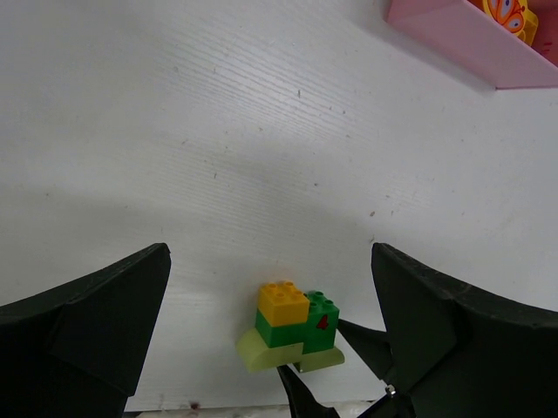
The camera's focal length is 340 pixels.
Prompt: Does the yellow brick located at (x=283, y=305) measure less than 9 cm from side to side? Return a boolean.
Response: true

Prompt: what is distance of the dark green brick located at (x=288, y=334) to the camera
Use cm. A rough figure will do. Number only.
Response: 27

